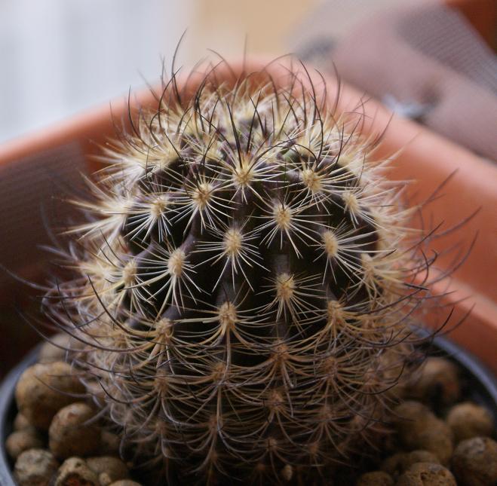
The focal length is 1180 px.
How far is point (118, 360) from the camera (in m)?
0.187
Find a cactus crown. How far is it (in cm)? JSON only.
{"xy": [242, 282], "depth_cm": 17.1}
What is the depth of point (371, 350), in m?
0.183
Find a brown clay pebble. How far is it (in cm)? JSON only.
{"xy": [47, 393], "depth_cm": 19.8}
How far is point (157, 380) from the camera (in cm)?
17.7
